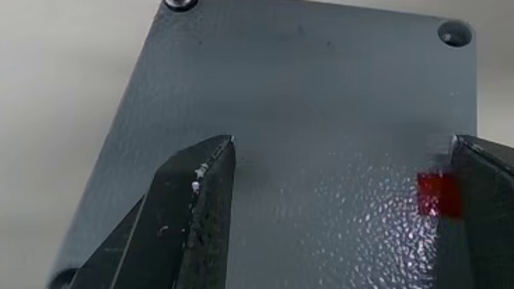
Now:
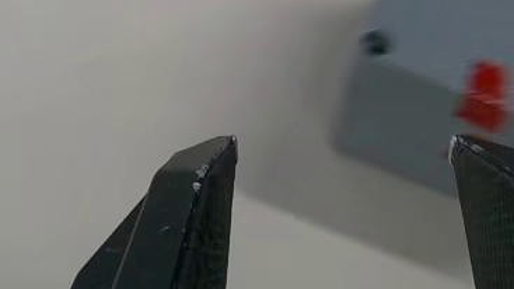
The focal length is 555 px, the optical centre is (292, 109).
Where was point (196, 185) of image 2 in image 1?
on the gripper
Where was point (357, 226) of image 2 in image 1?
out of view
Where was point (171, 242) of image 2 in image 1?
on the gripper
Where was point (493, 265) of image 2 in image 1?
on the gripper
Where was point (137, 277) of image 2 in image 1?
on the gripper
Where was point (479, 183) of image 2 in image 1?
on the gripper
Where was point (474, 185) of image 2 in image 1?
on the gripper
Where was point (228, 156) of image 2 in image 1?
on the gripper
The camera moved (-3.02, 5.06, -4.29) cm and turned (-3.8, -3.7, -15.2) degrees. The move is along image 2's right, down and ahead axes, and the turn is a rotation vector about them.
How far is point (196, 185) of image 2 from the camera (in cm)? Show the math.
Same point in image 1: it moves with the camera, so can't triangulate
Estimated depth ≈ 7.2 cm
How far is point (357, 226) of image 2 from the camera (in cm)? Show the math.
Same point in image 1: out of view, so can't triangulate
Estimated depth ≈ 15.8 cm
